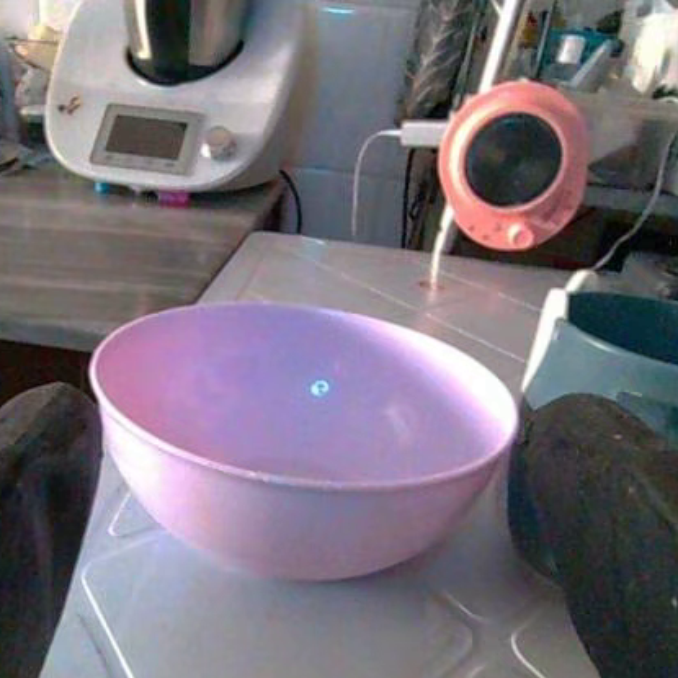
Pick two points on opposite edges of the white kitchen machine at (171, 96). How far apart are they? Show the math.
True size ≈ 30.4 cm
Opposite edges: (49, 96), (289, 96)
Size in the image = 289 − 49 = 240 px
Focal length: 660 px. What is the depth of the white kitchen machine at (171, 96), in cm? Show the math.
Distance from the camera = focal length × true size / size in the image = 660 × 30.4 / 240 = 83.6 cm
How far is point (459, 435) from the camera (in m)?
0.253
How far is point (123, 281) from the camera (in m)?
0.517
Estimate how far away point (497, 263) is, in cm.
68.3
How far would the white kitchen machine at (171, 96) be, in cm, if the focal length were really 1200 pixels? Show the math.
Distance from the camera = focal length × true size / size in the image = 1200 × 30.4 / 240 = 152.0 cm
